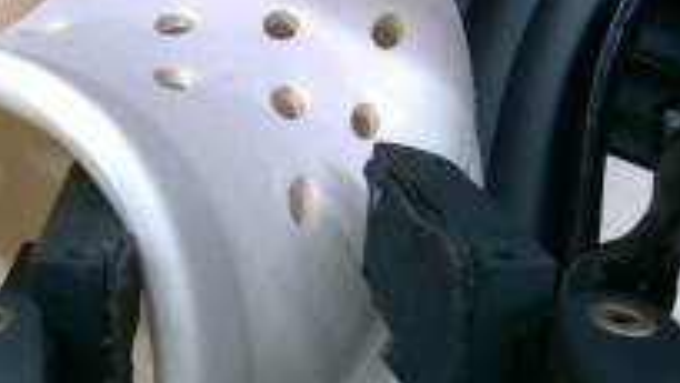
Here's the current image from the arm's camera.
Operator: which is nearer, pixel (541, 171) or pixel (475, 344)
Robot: pixel (475, 344)
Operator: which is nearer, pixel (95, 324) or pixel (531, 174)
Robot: pixel (95, 324)
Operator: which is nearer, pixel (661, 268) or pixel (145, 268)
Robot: pixel (145, 268)
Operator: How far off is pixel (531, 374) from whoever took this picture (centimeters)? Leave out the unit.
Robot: 7.8
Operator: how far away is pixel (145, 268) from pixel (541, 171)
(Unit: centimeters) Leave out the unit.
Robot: 16.5
